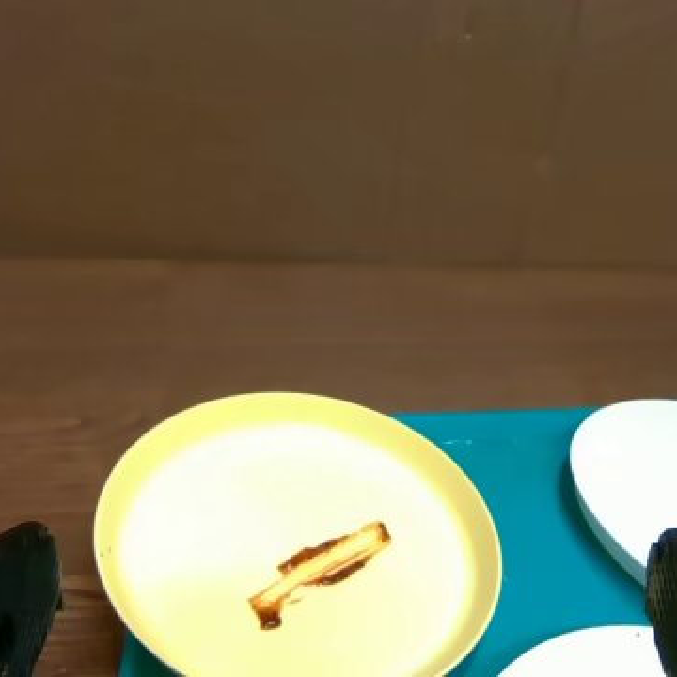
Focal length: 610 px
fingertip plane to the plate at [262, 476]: 18.9 cm
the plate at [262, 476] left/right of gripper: left
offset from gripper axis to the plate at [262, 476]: 4.9 cm to the left / 13.6 cm down
